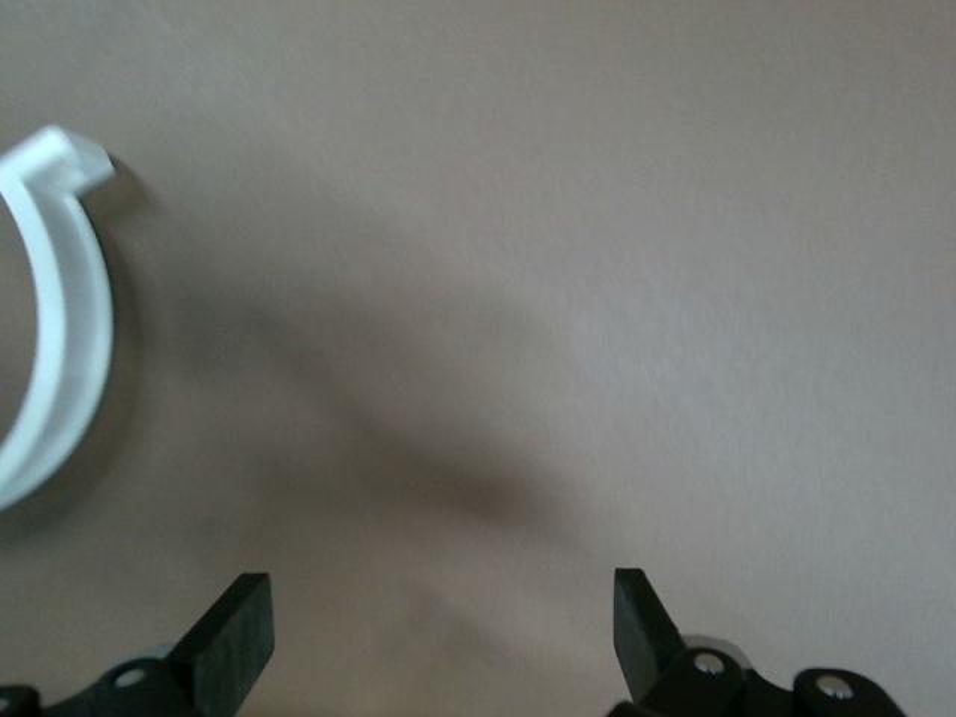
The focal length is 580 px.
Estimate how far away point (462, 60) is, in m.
0.194
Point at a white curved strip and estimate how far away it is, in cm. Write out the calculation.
Location: (48, 171)
Opposite edges: (56, 127), (56, 469)
Apparent size = 469 − 127 = 342 px
Physical size ≈ 11.1 cm
Depth = focal length × physical size ÷ apparent size = 580 × 11.1 ÷ 342 = 18.8 cm
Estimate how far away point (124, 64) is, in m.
0.195
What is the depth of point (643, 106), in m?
0.195
